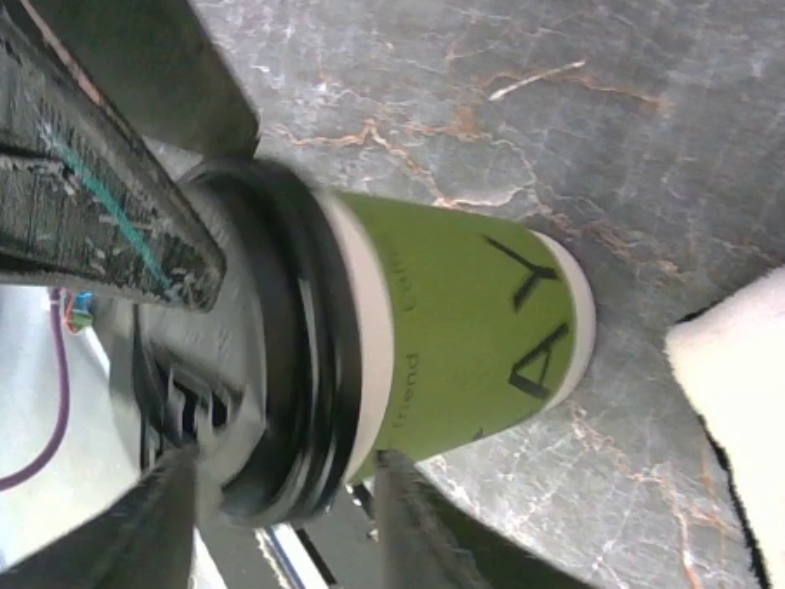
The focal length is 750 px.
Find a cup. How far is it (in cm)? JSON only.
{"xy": [395, 334], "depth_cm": 15.4}
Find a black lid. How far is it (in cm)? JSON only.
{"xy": [237, 376], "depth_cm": 15.4}
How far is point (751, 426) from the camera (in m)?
0.173
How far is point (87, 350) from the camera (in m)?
0.513
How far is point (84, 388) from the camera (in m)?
0.525
